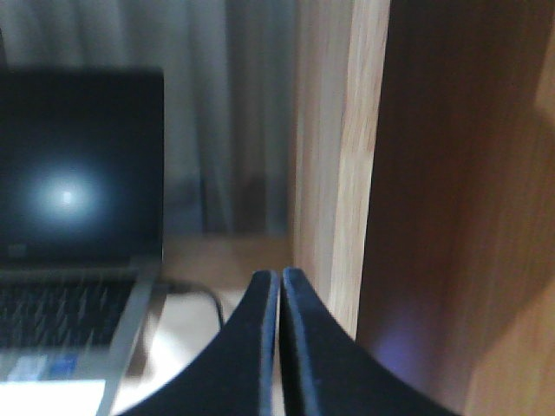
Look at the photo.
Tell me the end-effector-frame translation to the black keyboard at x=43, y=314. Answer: left 19.6cm, down 15.9cm, forward 21.1cm
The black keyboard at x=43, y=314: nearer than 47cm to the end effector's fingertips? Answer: yes
